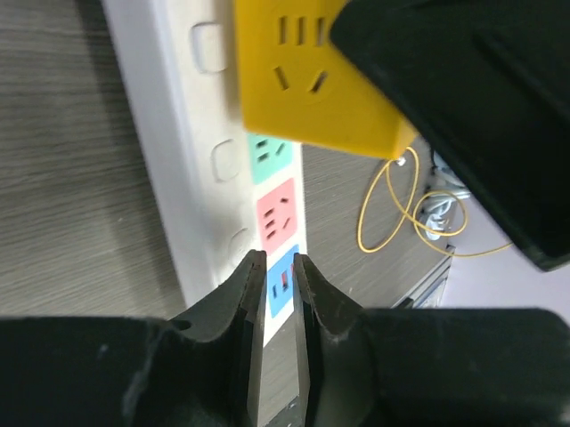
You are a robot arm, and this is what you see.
[request] Compute the depth of the point at (305, 205) in camera coordinates. I need it in cm. Number only.
[reply] 27.6
[request] Checking: how far is the point at (336, 394) from my camera right now? I need it in cm. Number only.
[reply] 5.2
[request] What is the range offset of the point at (278, 132) behind the point at (496, 35)? I need it in cm. Number only.
[reply] 4.7
[request] Which lies at the greater depth: the point at (451, 133) or the point at (130, 62)?
[reply] point at (130, 62)
[request] Give the depth of the point at (263, 390) relative to the camera. I need it in cm. Number only.
[reply] 31.5
[request] The point at (336, 394) is how far from the point at (130, 62)? I need it in cm. Number only.
[reply] 12.4
